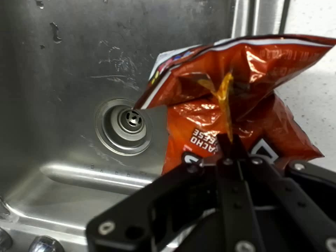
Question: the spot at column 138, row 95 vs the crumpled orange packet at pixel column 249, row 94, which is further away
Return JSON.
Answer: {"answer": "spot at column 138, row 95"}

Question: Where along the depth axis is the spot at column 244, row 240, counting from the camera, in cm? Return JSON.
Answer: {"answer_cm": 7.1}

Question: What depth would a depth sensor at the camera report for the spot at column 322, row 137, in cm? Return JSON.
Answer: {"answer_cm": 27.9}

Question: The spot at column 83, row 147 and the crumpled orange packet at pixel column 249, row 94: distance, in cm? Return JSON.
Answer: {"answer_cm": 44.3}

